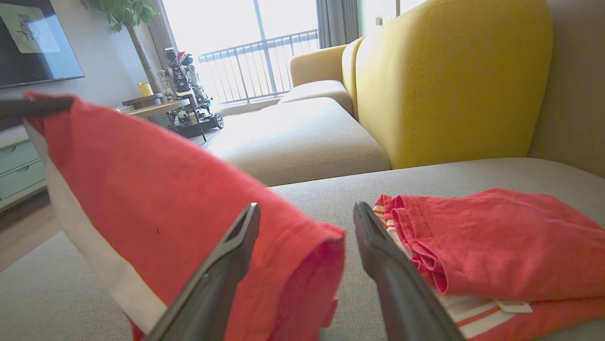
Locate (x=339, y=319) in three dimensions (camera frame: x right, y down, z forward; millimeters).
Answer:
(31, 132, 207)

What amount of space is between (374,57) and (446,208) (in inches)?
30.27

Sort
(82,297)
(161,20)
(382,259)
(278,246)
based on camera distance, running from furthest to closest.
(161,20), (82,297), (278,246), (382,259)

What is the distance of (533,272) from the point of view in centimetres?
18.1

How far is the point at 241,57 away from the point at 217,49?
36.9 centimetres

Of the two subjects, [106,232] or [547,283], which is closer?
[106,232]

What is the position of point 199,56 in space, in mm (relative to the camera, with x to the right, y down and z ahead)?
(-1531, -1671, 3445)

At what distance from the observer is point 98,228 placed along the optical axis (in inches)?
6.03

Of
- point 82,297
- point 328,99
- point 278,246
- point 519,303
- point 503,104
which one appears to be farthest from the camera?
point 328,99

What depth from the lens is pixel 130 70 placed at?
2.683 metres

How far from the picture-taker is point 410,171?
1.440 feet

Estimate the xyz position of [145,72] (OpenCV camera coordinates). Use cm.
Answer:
(-188.2, -116.0, 276.3)

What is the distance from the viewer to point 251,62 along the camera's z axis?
3.481 m

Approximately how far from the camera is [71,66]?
2.026 m

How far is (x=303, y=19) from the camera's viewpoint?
10.465 ft

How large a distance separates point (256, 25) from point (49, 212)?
10.117ft

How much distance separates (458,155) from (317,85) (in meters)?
1.823

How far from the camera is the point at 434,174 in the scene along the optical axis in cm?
41.3

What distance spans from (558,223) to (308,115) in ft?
3.101

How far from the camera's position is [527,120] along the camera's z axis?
0.505m

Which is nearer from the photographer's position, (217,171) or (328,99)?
(217,171)

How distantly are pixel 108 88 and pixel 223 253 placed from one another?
3.221 m

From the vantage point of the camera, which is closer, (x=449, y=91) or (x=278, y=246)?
(x=278, y=246)
